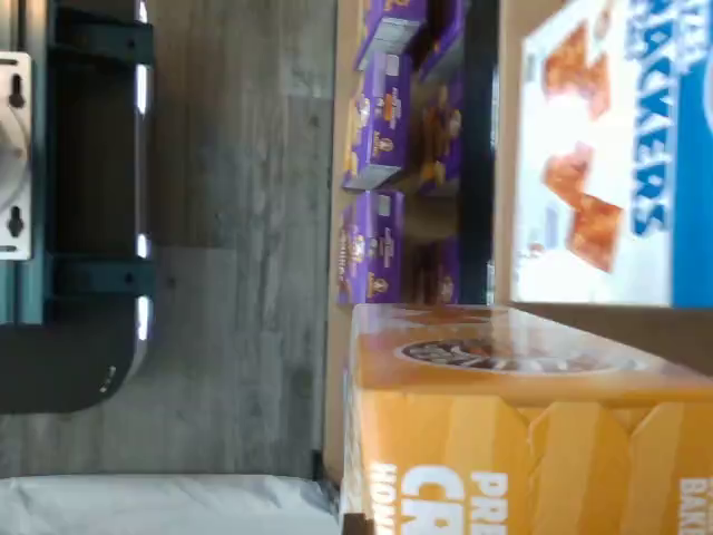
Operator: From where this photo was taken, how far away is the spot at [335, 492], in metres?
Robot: 0.960 metres.
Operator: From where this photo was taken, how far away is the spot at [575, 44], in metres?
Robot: 0.309 metres.
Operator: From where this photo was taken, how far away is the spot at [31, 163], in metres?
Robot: 0.618 metres.
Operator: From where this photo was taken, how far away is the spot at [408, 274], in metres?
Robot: 1.026 metres.
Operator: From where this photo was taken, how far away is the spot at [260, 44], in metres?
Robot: 1.070 metres.
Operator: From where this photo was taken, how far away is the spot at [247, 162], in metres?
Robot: 1.060 metres.
